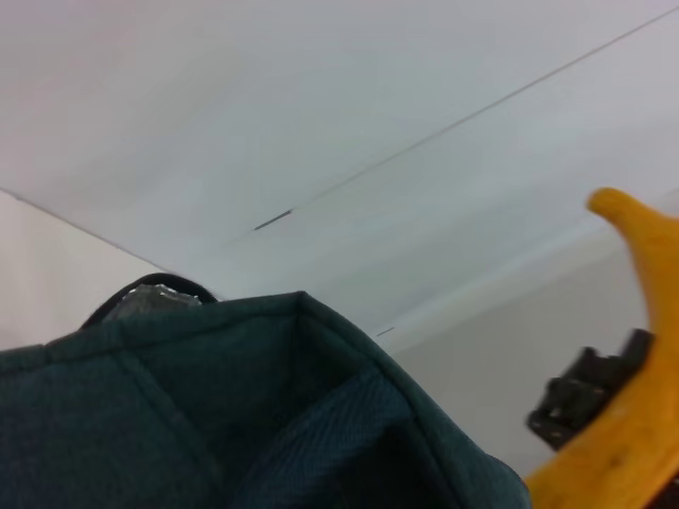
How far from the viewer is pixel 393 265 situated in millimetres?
945

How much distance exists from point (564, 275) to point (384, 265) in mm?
732

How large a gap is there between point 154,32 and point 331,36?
0.120 meters

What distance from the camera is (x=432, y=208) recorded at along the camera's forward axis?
2.611ft

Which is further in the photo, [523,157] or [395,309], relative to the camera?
[395,309]

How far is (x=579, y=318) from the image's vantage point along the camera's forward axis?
4.887ft

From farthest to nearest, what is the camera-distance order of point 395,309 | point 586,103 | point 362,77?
point 395,309 > point 586,103 > point 362,77

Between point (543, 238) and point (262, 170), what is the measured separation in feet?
2.336

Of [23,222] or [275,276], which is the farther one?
[275,276]

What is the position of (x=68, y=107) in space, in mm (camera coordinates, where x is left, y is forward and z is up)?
(164, 405, 93)

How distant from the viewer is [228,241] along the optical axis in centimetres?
65.9

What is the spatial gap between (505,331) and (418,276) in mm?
564

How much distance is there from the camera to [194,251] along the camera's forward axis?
2.140 feet

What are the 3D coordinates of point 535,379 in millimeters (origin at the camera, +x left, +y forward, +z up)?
(-465, 1492, -280)

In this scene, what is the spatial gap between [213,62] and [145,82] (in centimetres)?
4.4

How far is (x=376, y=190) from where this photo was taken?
0.686 m

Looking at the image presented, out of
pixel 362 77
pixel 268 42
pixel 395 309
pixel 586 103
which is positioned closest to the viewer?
pixel 268 42

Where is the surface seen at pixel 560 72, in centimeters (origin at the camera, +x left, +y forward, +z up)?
(-21.3, 60.9, 17.3)

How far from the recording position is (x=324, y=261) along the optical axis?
823 millimetres

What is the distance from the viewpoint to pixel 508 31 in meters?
0.512

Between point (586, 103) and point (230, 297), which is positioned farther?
point (230, 297)

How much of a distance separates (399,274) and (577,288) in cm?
68.6

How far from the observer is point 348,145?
57.6 cm
